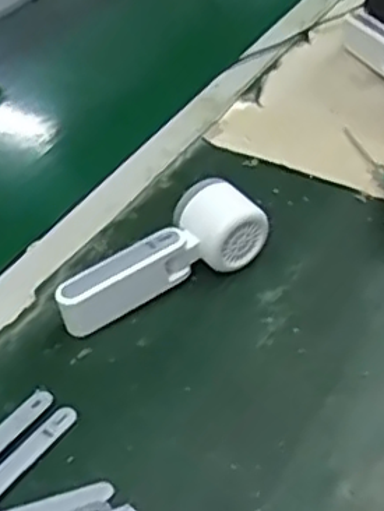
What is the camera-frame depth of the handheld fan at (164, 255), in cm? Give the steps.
Edge pixels: (70, 335), (251, 201)
True span parallel to the image plane ≈ 16.8 cm
Apparent span = √((251 − 70)² + (335 − 201)²) = 225 px
Focal length ≈ 800 px
Distance = focal length × true span ÷ apparent span = 800 × 16.8 ÷ 225 = 59.7 cm
